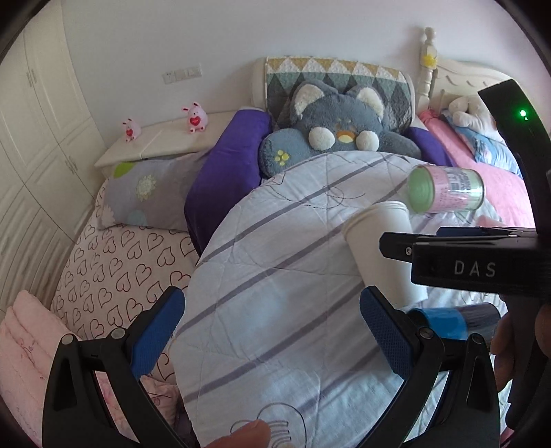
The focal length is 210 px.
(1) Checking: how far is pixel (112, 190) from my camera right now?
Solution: 84.1 cm
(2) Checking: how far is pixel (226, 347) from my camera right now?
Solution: 17.0 cm
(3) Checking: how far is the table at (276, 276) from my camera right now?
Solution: 21.3 cm
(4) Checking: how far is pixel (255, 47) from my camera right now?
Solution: 76.8 cm
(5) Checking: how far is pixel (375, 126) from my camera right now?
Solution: 68.4 cm
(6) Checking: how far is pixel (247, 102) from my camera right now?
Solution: 99.6 cm
